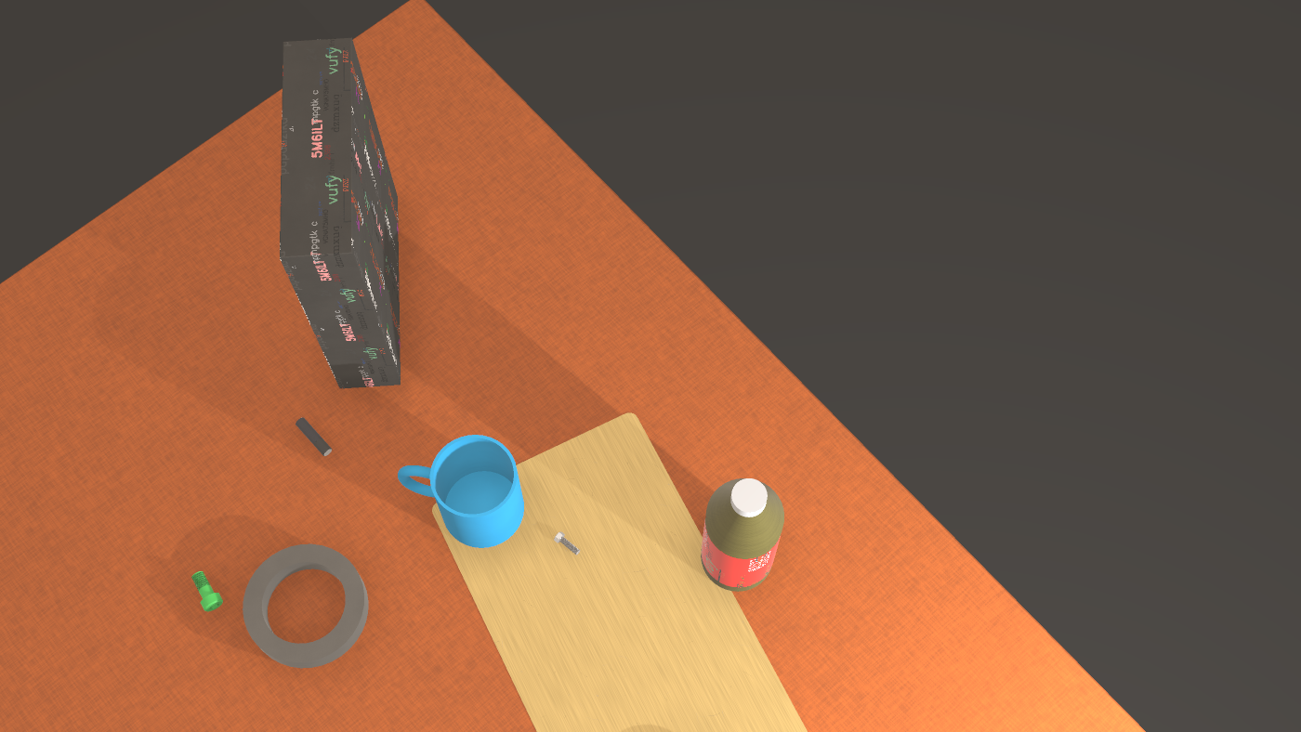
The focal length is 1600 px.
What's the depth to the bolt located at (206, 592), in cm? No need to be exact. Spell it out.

one hundred forty-seven centimetres

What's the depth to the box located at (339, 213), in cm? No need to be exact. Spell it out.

one hundred thirty-two centimetres

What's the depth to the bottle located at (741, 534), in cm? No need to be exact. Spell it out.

one hundred thirty-six centimetres

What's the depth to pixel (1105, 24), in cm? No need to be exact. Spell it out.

two hundred seventy-five centimetres

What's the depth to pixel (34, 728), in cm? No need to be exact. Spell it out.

one hundred forty-four centimetres

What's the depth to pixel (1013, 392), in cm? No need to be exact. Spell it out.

two hundred forty-eight centimetres

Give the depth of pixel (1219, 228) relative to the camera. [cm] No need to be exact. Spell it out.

two hundred sixty centimetres

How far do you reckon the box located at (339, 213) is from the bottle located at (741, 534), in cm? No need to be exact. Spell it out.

forty-three centimetres

